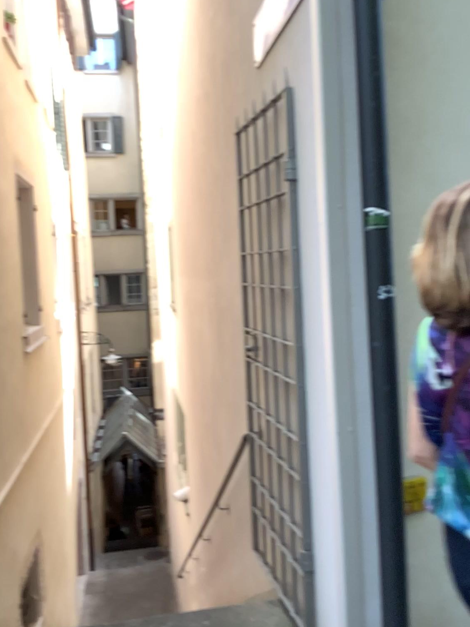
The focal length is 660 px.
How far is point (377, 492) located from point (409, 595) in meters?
0.49

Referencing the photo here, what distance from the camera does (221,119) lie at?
159 inches

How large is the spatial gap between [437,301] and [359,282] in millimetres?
924

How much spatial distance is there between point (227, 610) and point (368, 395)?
1.31m

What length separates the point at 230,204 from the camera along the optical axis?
4.00m

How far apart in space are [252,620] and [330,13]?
233cm

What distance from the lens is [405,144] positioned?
2208 mm

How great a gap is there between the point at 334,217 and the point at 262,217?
920mm

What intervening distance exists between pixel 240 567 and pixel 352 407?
269 centimetres

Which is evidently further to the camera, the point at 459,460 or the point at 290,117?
the point at 290,117

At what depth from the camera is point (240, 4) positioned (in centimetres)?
329

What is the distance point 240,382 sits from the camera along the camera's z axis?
4.31 m

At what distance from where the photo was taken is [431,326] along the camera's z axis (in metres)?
1.24

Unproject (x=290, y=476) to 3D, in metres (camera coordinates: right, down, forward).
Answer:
(0.23, 0.67, 2.74)

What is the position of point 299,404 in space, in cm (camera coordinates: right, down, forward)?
(25, 35, 254)

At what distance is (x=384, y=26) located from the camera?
215 centimetres

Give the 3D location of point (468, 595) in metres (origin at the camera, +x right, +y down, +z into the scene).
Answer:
(0.44, 0.53, 1.26)

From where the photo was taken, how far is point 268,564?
3.18 m

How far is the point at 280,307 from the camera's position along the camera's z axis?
8.88 ft
